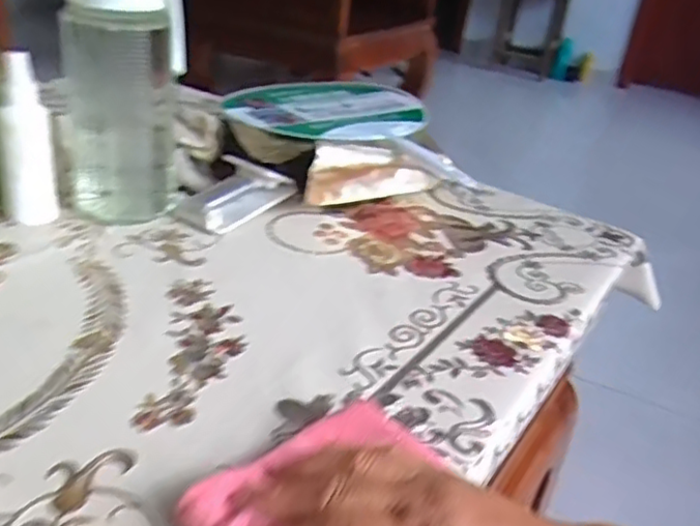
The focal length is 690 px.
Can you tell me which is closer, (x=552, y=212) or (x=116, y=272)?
(x=116, y=272)

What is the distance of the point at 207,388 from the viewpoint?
16.93 inches

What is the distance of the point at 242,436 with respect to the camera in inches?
15.70

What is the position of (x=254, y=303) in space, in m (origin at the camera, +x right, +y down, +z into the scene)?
(-0.071, 0.030, 0.514)

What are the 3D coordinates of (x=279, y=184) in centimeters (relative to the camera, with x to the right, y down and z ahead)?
(-6.6, -7.3, 64.7)

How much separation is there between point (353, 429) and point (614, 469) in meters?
0.995

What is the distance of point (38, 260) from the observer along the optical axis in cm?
53.3

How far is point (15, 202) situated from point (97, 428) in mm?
270

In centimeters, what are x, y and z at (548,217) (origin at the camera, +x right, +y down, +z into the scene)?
(20.8, -4.7, 72.8)

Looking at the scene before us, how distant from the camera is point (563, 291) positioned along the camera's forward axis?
600 mm

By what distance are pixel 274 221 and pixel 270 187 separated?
34 mm

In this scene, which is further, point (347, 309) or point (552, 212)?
point (552, 212)

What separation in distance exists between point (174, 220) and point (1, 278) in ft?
0.516

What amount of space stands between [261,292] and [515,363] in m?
0.195

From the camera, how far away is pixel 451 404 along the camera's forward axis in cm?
44.5

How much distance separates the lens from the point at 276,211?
2.112 ft

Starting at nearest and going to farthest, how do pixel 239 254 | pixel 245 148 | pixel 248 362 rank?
pixel 248 362
pixel 239 254
pixel 245 148

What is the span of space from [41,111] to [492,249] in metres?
0.411

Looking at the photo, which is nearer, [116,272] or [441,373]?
[441,373]

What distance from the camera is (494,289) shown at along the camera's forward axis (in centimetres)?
58.3

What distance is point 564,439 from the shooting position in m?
0.810

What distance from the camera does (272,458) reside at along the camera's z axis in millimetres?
366

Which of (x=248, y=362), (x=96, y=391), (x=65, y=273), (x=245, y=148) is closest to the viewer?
(x=96, y=391)
